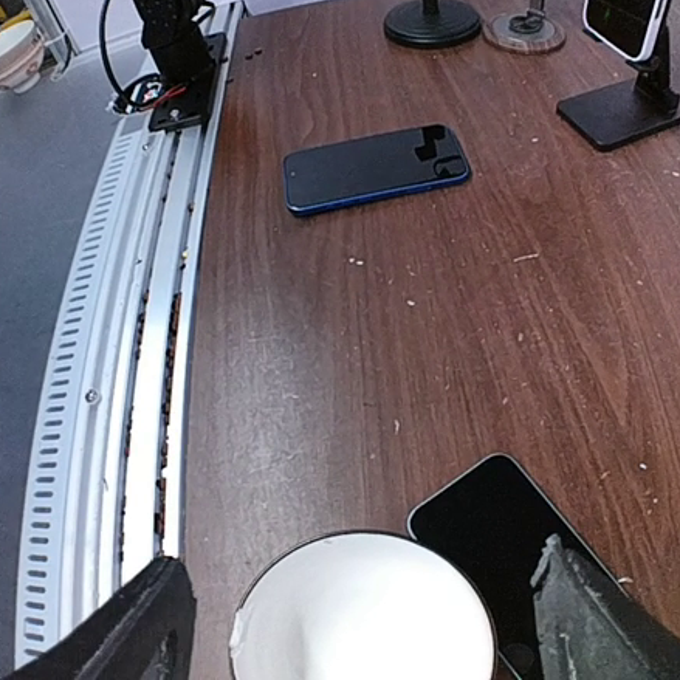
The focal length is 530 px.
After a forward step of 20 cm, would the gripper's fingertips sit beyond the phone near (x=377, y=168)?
no

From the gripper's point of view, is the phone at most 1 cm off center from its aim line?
no

